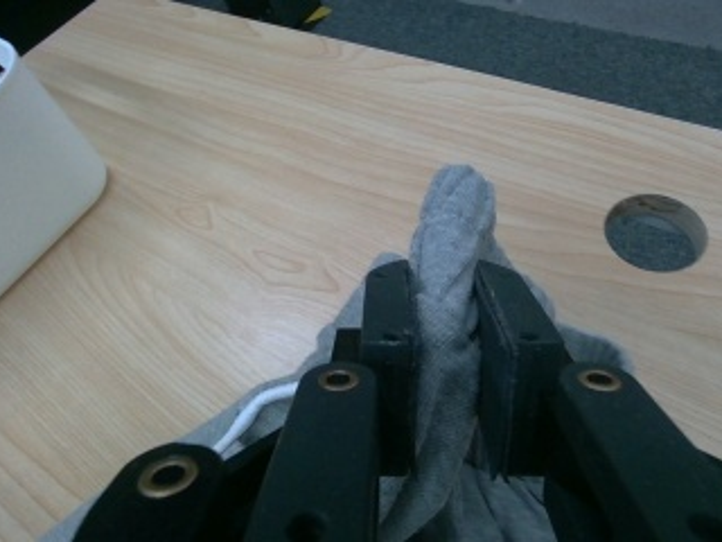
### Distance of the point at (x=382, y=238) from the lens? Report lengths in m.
About 0.279 metres.

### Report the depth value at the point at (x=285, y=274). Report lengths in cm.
About 28.0 centimetres.

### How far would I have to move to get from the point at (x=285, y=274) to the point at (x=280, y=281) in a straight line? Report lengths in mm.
About 5 millimetres.

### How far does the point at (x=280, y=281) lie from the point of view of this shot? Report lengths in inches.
About 11.0 inches.

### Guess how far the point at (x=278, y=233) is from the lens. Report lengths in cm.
About 29.7 centimetres.

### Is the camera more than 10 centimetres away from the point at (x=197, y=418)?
Yep.

